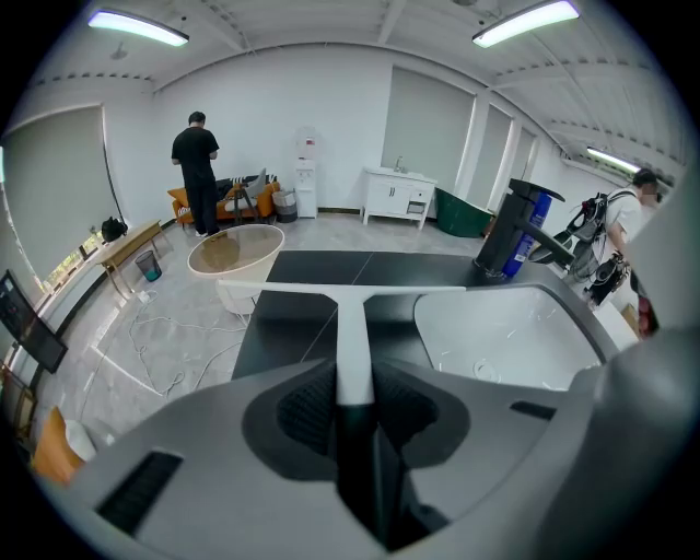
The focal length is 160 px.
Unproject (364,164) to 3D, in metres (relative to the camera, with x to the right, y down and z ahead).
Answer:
(0.204, -1.708, 2.155)

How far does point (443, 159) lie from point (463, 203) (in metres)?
0.96

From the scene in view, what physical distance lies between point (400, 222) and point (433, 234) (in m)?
0.55

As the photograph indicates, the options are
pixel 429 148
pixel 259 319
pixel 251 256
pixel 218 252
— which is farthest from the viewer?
pixel 429 148

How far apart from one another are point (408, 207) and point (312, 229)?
138.9 centimetres

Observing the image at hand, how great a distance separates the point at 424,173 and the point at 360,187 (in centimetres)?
114.2

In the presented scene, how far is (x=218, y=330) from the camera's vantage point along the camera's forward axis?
0.85 meters

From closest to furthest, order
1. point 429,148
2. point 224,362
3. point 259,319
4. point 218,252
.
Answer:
point 259,319 → point 224,362 → point 218,252 → point 429,148

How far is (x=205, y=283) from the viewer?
1.14 m

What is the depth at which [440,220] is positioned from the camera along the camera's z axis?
241.9 centimetres

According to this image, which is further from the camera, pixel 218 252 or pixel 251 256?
pixel 251 256

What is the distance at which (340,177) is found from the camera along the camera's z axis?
225.8 centimetres

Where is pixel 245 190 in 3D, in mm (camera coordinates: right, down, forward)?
(-1052, -888, 1368)

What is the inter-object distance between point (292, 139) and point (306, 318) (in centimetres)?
273.7

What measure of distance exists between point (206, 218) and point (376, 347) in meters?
2.39

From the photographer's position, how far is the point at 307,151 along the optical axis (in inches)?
71.88

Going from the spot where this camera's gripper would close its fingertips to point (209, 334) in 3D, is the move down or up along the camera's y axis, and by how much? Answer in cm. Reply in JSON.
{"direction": "down", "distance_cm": 29.1}

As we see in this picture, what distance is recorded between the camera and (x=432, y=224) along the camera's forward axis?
2640mm

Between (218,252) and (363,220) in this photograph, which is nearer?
(218,252)

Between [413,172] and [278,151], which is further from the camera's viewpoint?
[413,172]

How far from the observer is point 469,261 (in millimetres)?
285

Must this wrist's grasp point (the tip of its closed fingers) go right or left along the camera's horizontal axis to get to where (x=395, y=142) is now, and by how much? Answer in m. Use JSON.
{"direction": "right", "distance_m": 0.662}

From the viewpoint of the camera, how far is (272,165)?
2.04m

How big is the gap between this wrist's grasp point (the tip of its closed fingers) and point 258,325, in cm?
10.8

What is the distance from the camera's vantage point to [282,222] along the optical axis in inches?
85.48

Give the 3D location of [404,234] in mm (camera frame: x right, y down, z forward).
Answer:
(736, -626, 2188)

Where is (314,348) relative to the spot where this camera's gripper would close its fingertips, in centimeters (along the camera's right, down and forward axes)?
(-4.0, 0.8, 2.8)
